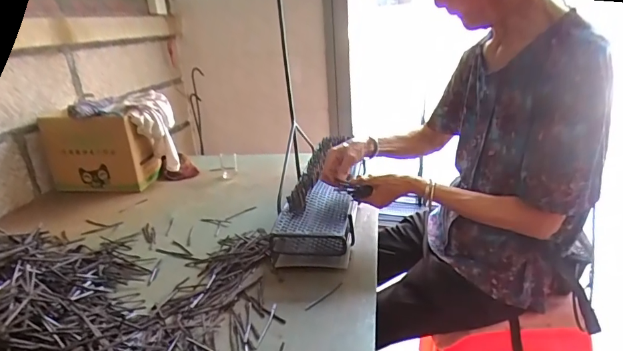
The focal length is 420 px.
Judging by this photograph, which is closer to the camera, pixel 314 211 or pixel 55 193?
pixel 314 211

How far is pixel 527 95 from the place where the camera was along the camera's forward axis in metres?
0.73

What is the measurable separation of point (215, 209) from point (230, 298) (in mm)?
413

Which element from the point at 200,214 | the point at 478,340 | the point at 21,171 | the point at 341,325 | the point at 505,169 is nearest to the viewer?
the point at 341,325

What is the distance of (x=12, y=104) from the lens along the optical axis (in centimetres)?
130.0

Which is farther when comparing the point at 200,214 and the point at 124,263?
the point at 200,214

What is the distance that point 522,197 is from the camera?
29.85 inches

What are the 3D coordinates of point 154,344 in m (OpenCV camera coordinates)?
(-0.244, 0.263, 0.651)

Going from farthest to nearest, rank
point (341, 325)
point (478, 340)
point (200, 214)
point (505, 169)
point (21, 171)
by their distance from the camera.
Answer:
point (21, 171) → point (200, 214) → point (478, 340) → point (505, 169) → point (341, 325)

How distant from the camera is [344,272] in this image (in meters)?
0.81

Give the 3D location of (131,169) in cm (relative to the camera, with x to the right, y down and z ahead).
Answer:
(-57.2, -2.0, 133.4)

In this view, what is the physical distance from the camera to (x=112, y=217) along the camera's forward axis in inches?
46.72

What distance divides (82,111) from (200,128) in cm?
101.6

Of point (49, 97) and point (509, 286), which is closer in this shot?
point (509, 286)

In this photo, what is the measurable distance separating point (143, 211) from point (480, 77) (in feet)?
3.14

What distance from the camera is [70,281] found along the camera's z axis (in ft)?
2.31

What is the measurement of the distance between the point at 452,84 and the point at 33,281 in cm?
94.3

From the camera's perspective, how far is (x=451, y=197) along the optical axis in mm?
788

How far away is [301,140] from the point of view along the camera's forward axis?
144.3 centimetres

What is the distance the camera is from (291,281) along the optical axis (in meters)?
0.80

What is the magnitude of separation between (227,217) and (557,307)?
0.79 meters

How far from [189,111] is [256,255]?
169.0cm

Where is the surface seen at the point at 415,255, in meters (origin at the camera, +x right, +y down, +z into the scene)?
(0.273, 0.210, 1.102)
